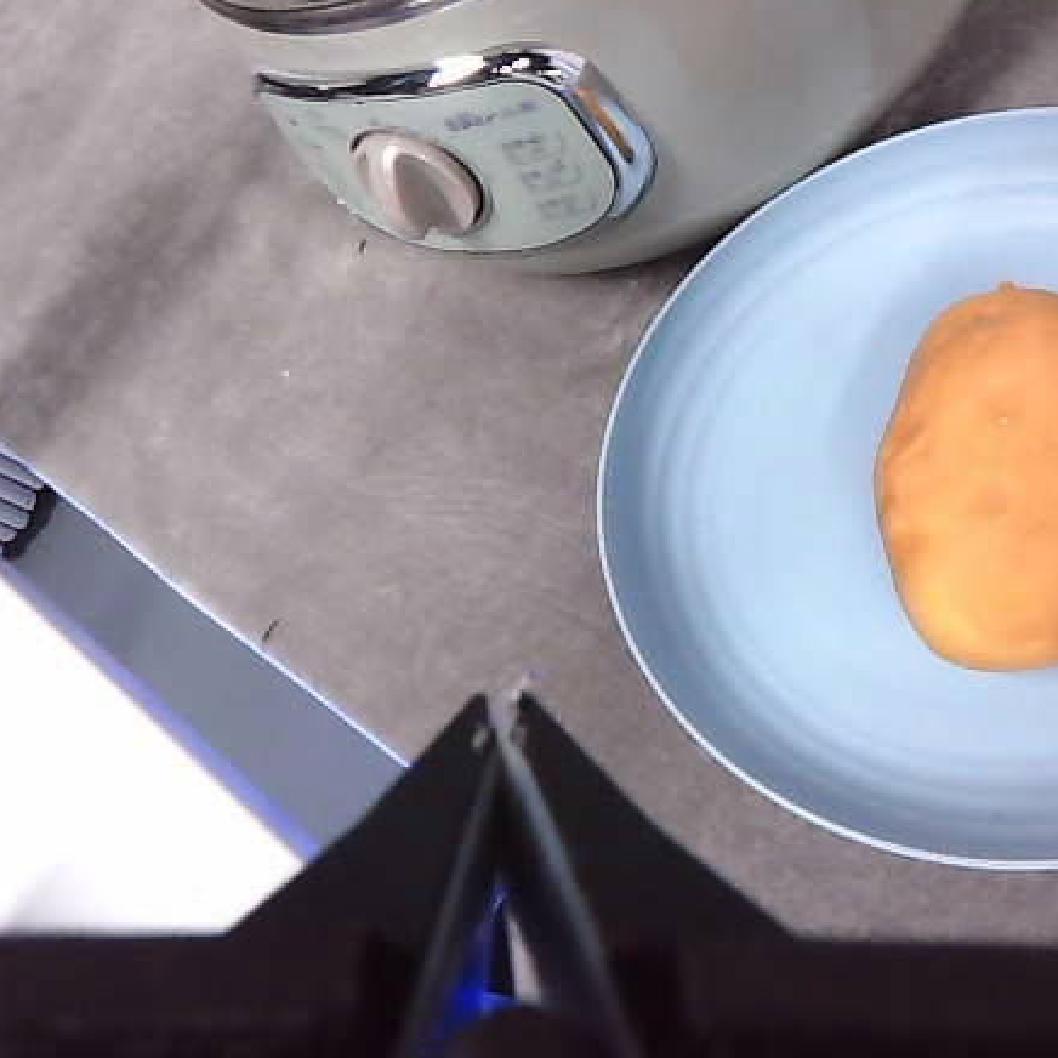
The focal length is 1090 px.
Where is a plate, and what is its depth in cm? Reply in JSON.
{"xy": [743, 564], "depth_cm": 31.1}
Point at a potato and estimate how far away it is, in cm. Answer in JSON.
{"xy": [1025, 459], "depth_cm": 23.2}
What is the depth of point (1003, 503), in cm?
23.2
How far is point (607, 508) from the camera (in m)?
0.315
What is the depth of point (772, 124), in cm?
30.1
